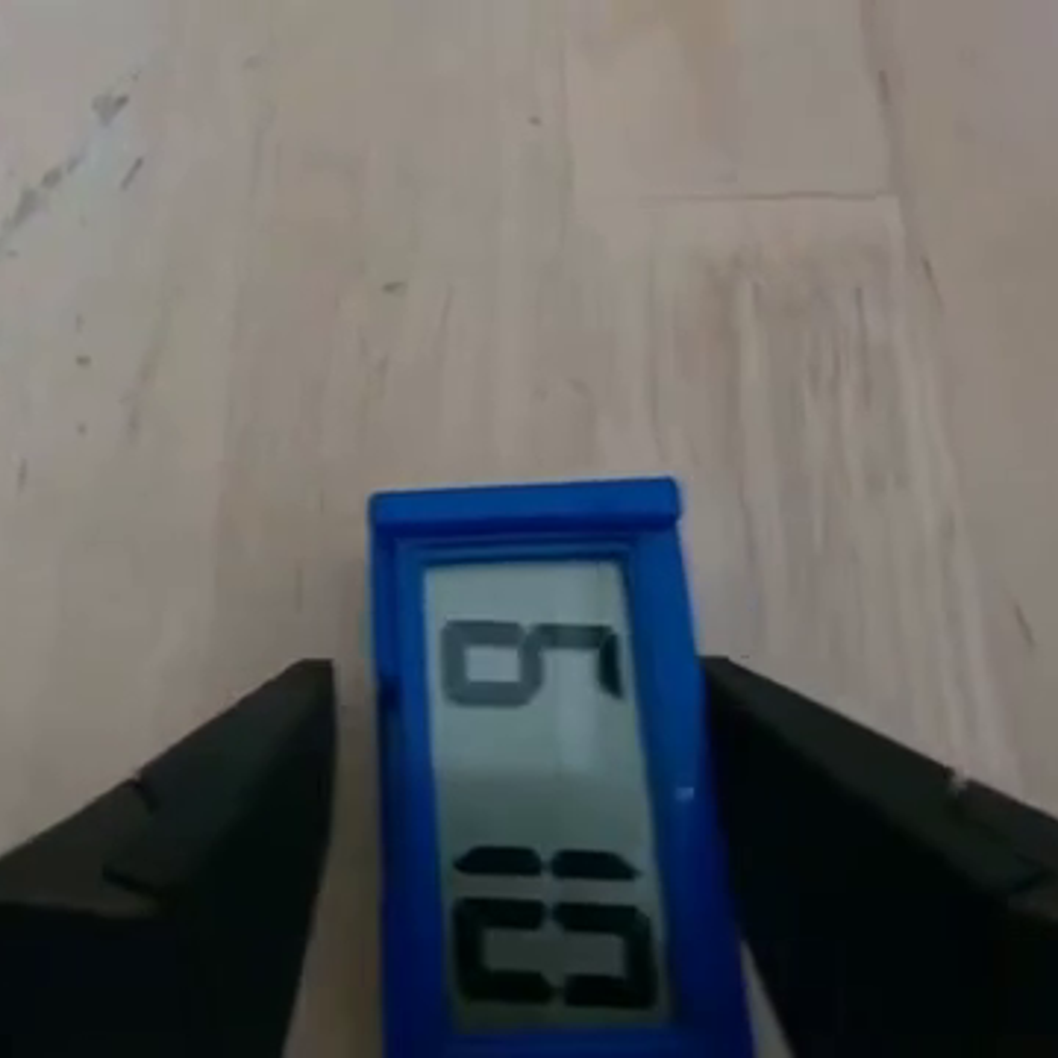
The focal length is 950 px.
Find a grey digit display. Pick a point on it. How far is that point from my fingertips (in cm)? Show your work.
Where the fingertips would meet: pixel (508, 694), depth ~ 10.9 cm
Grey digit display: pixel (556, 771), depth ~ 8.8 cm
Forward = object depth - fingertip depth = 8.8 - 10.9 = -2.1 cm
Right of the fingertips ~ 0.3 cm
Down from the fingertips ~ 0.4 cm
Total distance = sqrt(forward**2 + right**2 + down**2) = sqrt((-2.1)**2 + 0.3**2 + 0.4**2) = 2.2 cm
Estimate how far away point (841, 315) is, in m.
0.124
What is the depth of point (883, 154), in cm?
13.2
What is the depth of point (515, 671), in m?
0.091
